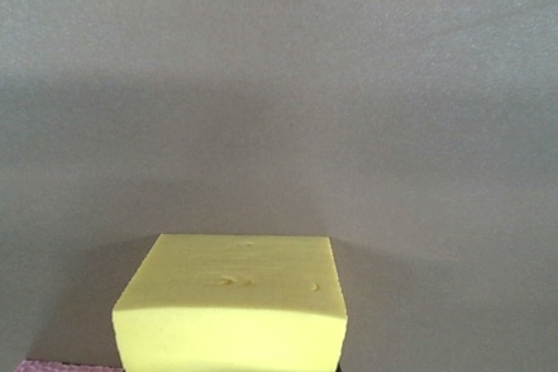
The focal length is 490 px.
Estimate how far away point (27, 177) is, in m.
0.180
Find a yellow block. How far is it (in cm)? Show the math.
Location: (230, 323)
Edges: (124, 366), (335, 366)
Span in the image = 335 − 124 = 211 px
Physical span ≈ 5.8 cm
Distance from the camera = focal length × physical span ÷ span in the image = 490 × 5.8 ÷ 211 = 13.5 cm
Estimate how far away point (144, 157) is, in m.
0.177
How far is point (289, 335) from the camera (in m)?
0.130
